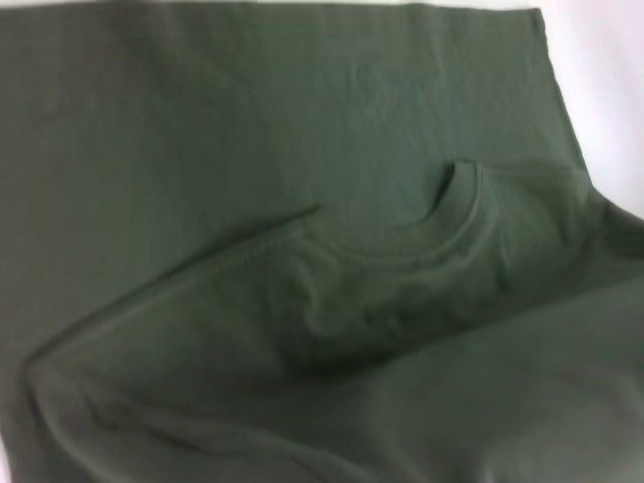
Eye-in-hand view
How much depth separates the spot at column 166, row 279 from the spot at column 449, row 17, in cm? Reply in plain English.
The spot at column 449, row 17 is farther by 18.3cm.
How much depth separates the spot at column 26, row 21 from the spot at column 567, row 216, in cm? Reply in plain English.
The spot at column 567, row 216 is farther by 21.5cm.
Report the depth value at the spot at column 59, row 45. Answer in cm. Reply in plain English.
That's 30.4cm.
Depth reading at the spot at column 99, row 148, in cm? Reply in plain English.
The spot at column 99, row 148 sits about 30.4cm away.
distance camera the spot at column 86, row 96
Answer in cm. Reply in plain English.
I'd estimate 30.6cm.
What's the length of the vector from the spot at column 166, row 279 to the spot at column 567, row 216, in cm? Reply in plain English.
Around 35.1cm, point to point.
